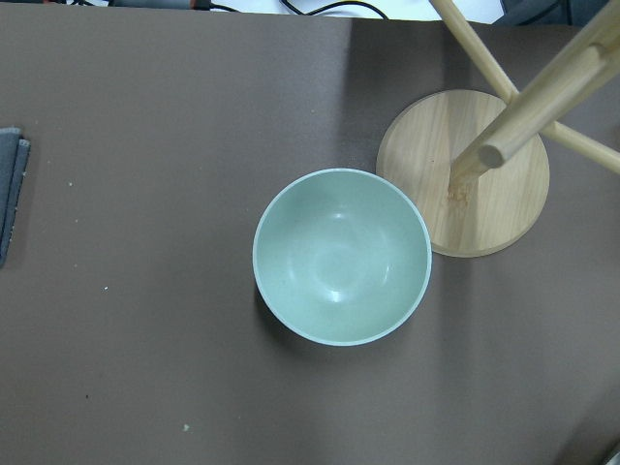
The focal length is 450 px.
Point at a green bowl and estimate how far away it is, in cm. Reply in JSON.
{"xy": [341, 254], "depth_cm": 38.3}
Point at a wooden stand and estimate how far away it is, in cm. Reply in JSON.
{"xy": [449, 150], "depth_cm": 39.1}
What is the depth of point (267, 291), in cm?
33.7
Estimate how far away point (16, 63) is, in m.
0.43
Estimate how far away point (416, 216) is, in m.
0.34
